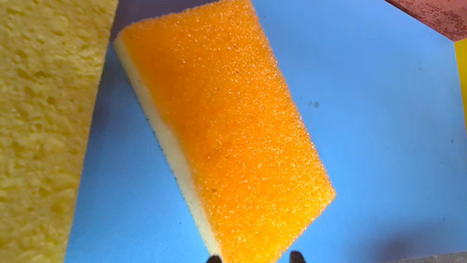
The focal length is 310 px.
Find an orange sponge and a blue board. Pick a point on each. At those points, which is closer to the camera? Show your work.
Orange sponge: pixel (198, 62), depth ≈ 14.2 cm
Blue board: pixel (371, 72), depth ≈ 24.8 cm
Compare the depths: 14.2 < 24.8
Closer to the camera: orange sponge
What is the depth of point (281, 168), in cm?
15.4
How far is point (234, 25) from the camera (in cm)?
15.7
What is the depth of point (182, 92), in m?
0.134
